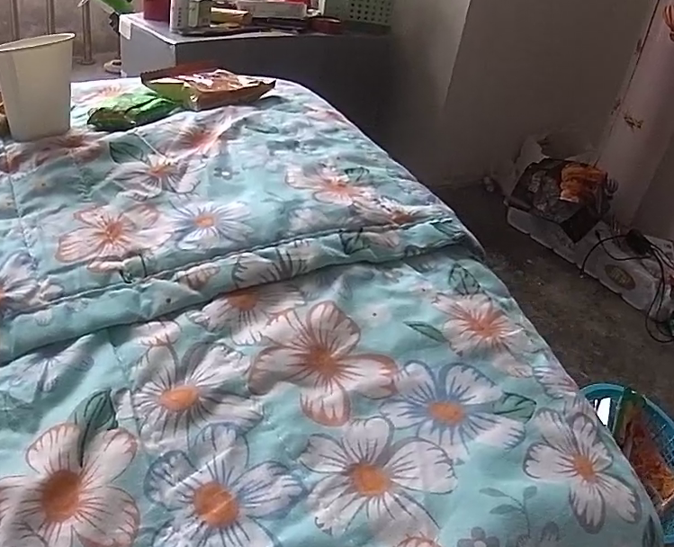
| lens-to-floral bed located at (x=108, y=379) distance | 9.2 inches. |
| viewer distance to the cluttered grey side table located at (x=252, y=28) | 44.1 inches. |
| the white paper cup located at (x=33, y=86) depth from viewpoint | 14.7 inches. |
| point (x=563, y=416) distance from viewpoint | 10.7 inches. |
